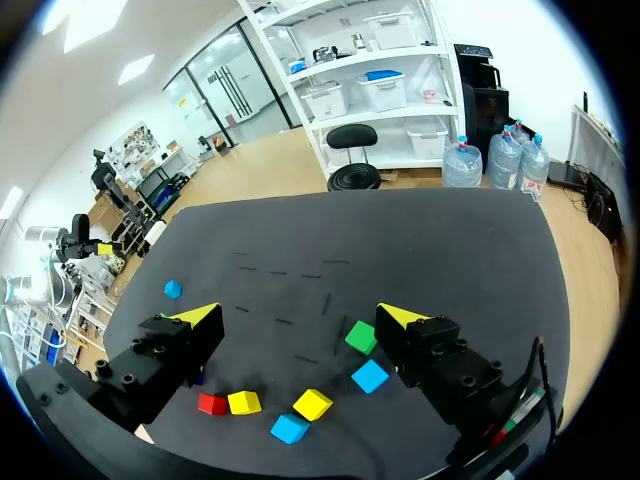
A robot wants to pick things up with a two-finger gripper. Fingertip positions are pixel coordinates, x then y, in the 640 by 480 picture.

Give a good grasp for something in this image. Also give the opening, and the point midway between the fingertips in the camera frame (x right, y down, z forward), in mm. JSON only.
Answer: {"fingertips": [[354, 391], [388, 362]], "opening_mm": 52, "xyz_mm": [76, 167, 194]}

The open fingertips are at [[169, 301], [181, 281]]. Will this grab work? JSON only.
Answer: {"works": true}

